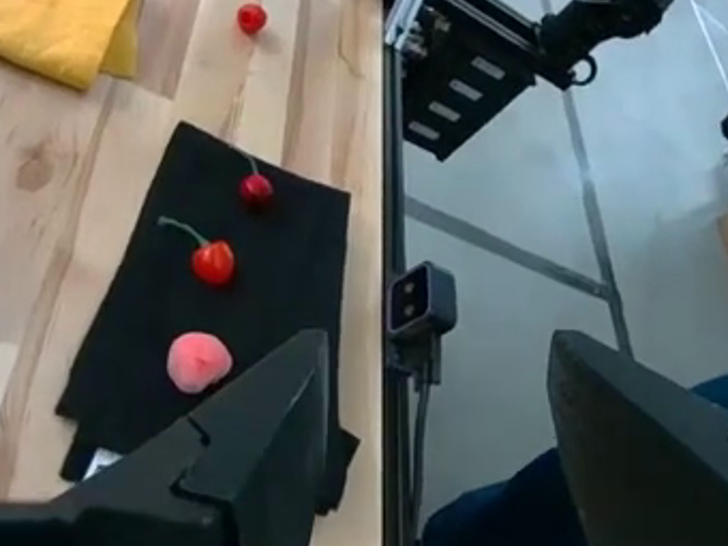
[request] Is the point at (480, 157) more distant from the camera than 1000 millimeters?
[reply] Yes
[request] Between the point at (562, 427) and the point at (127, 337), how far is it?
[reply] 338 millimeters
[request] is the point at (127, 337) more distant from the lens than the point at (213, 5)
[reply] No
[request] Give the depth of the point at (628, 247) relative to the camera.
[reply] 2653 millimeters
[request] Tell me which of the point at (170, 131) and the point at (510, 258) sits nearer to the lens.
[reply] The point at (170, 131)
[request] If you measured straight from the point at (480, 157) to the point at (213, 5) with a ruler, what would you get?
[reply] 1878 millimeters
